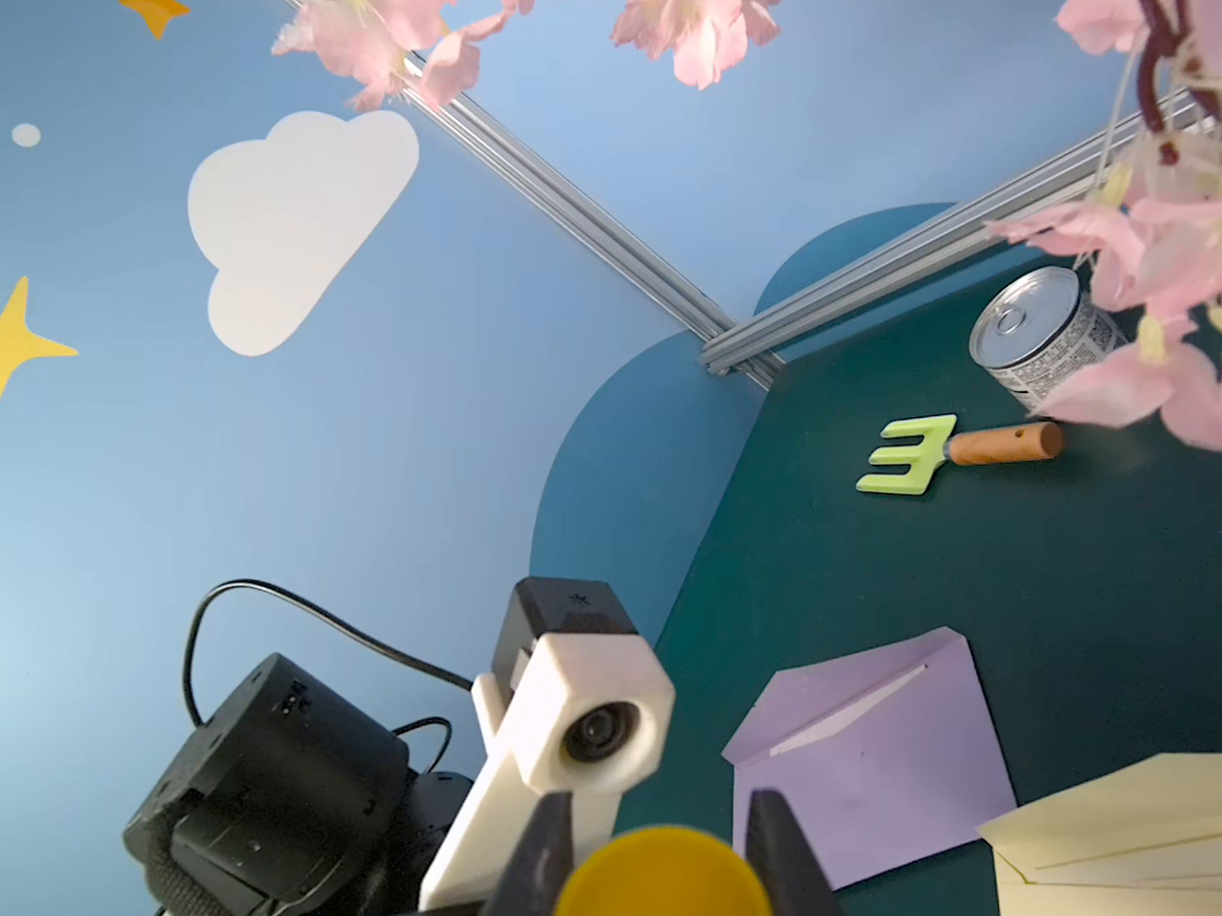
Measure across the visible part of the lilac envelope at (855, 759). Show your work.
Real size ≈ 14.1 cm
Edges: (826, 661), (889, 869)
Size in pixels = sqrt((889 - 826)^2 + (869 - 661)^2) = 217 px
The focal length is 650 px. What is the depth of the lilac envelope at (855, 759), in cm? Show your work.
Depth = focal length * real size / size in pixels = 650 * 14.1 / 217 = 42.2 cm
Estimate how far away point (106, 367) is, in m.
0.60
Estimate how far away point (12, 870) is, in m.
0.53
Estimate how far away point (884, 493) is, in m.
0.56
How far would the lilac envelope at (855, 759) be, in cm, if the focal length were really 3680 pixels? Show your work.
Depth = focal length * real size / size in pixels = 3680 * 14.1 / 217 = 239.1 cm
